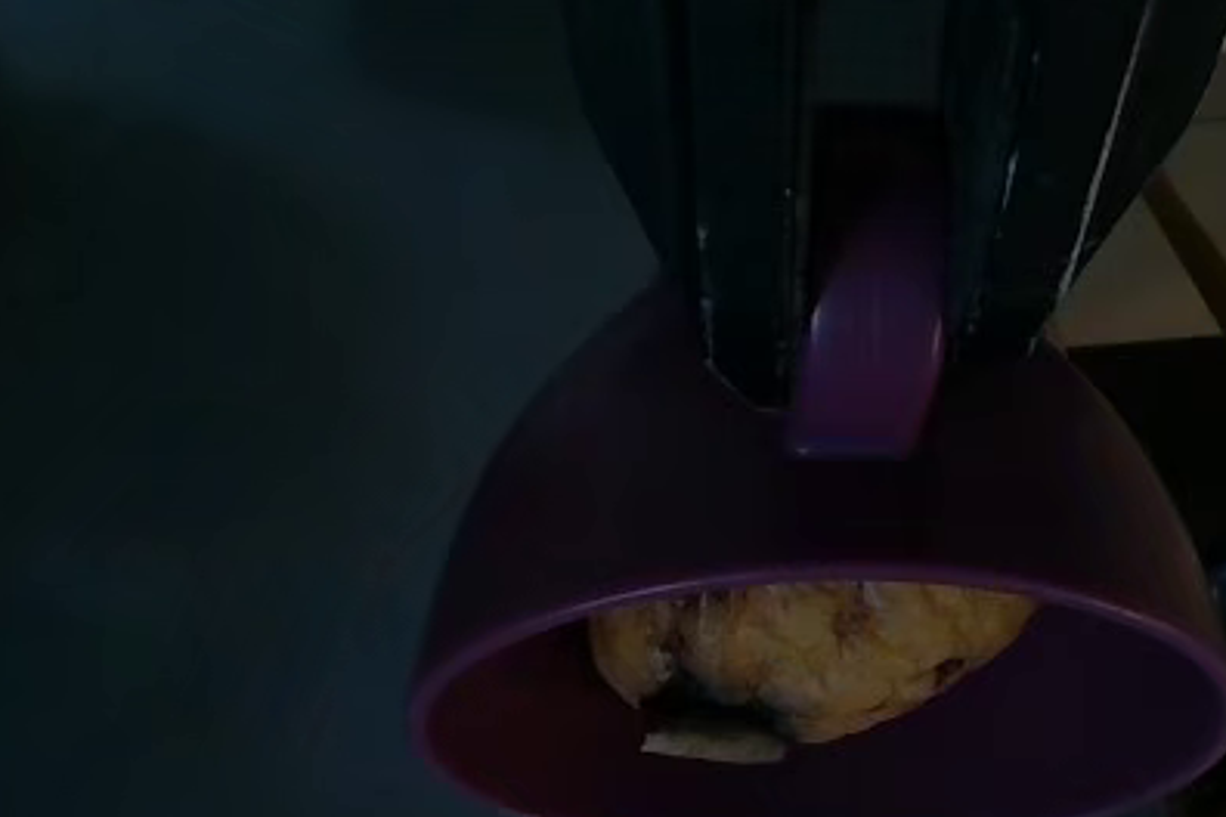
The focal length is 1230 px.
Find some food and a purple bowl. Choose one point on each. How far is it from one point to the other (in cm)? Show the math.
Food: at (741, 673), depth ≈ 15.3 cm
Purple bowl: at (955, 775), depth ≈ 17.4 cm
Offset in the image plane ≈ 3.5 cm
Depth offset = 17.4 - 15.3 = 2.1 cm
Total distance = √(offset in the image plane² + depth offset²) = √(3.5² + 2.1²) = 4.1 cm
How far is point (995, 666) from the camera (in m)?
0.176
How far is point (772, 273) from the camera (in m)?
0.080
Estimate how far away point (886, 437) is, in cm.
8.9
